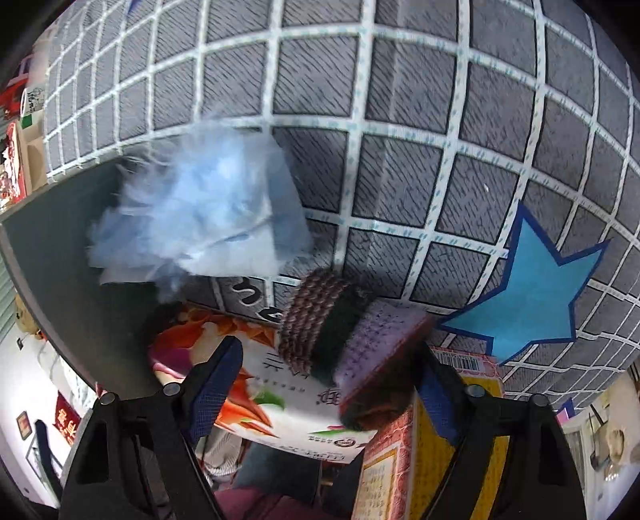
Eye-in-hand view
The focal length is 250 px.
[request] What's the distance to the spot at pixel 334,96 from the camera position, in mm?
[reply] 75 mm, roughly.
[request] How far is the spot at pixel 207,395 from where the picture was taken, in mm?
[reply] It's about 75 mm away.
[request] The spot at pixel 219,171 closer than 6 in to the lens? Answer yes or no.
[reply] Yes.
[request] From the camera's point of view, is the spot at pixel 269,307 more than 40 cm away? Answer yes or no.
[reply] No.
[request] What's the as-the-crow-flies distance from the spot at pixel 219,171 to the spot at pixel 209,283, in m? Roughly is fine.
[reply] Just about 0.10 m.
